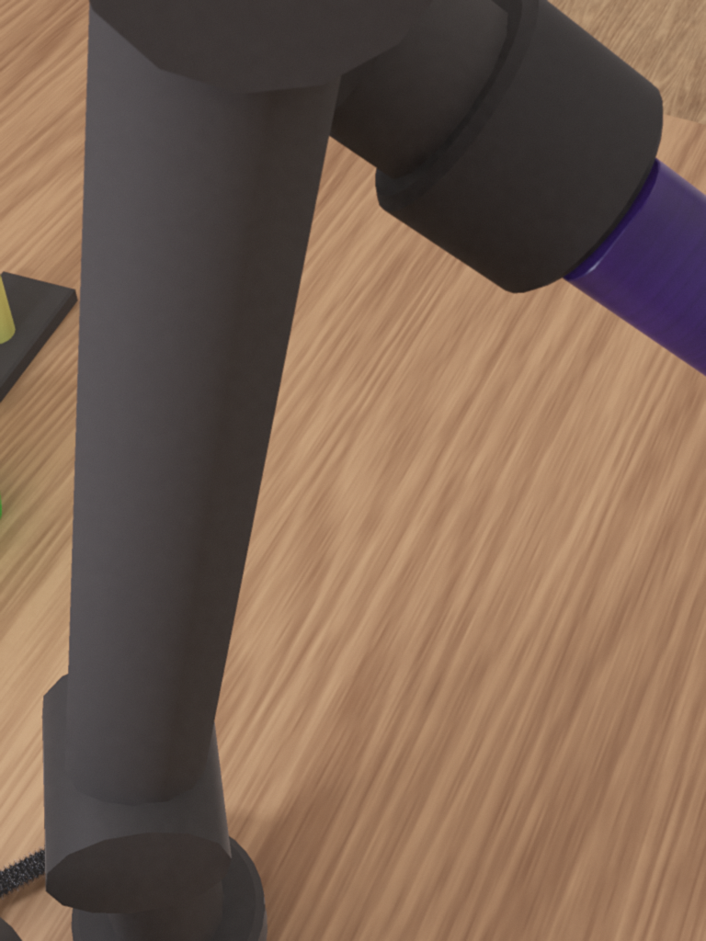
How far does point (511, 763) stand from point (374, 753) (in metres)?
0.075

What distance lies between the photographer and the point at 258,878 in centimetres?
60.0

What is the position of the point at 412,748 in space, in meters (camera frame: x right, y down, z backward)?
(0.033, 0.153, -0.681)

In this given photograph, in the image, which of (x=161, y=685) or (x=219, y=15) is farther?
(x=161, y=685)

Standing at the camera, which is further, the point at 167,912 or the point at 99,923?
the point at 99,923

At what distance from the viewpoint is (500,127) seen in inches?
12.30

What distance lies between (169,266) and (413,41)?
0.091 meters

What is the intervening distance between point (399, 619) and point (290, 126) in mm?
510

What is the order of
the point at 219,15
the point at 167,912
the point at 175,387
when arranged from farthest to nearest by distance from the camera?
the point at 167,912
the point at 175,387
the point at 219,15

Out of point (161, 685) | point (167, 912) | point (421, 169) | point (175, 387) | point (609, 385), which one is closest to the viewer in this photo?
point (175, 387)

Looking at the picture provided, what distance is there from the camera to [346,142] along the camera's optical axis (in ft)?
1.098

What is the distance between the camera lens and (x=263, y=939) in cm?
59.5

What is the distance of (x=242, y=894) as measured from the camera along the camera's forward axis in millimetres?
592

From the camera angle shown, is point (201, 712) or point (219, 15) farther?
point (201, 712)

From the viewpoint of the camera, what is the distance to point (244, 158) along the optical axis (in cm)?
25.3

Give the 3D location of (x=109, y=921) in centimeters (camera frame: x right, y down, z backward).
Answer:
(-11.4, 21.2, -58.3)

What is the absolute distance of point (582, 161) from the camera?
12.62 inches

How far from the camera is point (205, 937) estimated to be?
1.869 feet

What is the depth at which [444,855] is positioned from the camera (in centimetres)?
64.1

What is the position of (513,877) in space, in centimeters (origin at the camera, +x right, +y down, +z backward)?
(8.2, 20.8, -63.4)

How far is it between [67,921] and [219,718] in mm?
133

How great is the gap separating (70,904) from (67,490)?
0.366 m

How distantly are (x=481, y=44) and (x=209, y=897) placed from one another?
0.391m
